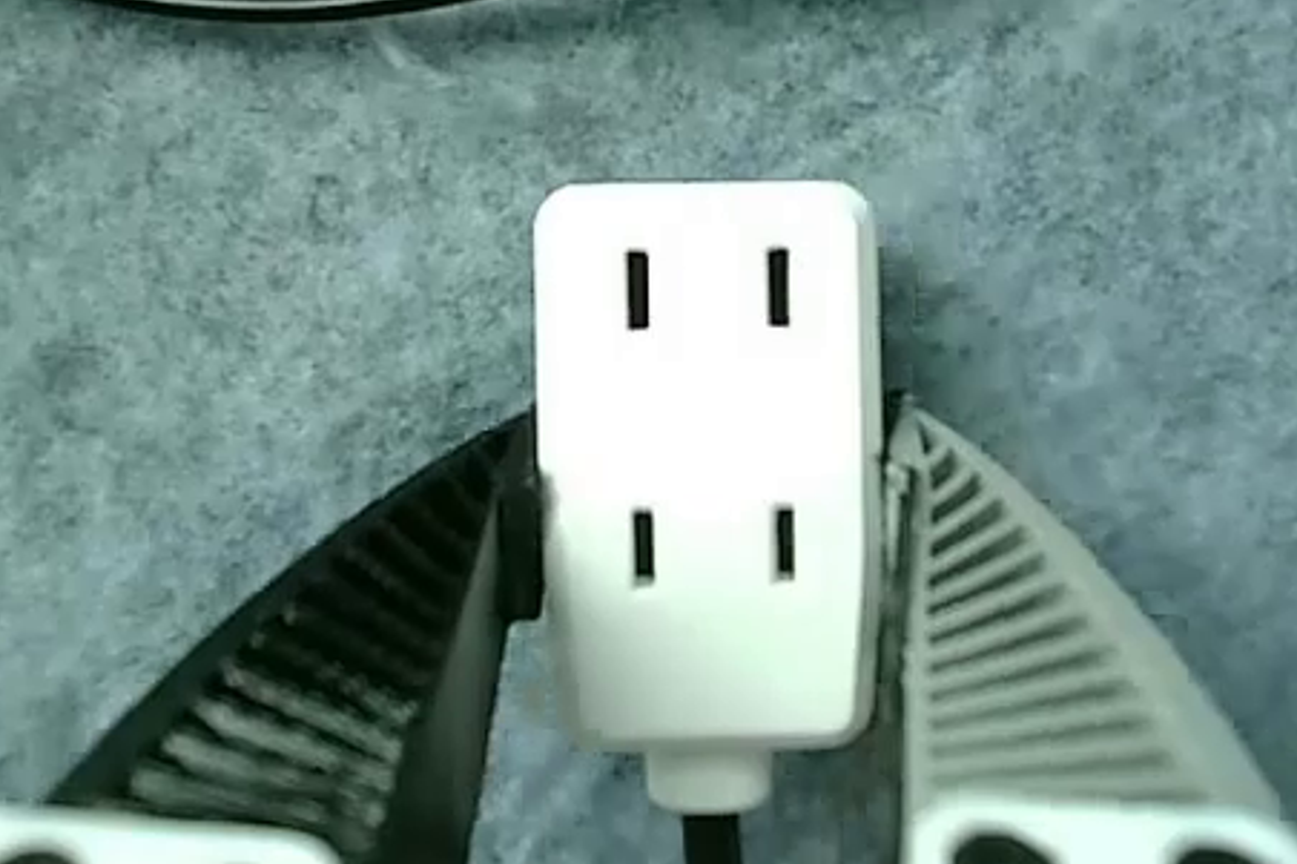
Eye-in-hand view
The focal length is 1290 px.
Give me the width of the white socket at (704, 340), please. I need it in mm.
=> 30 mm
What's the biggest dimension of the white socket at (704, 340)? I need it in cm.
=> 5.7 cm
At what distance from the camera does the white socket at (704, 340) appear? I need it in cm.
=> 11.4 cm
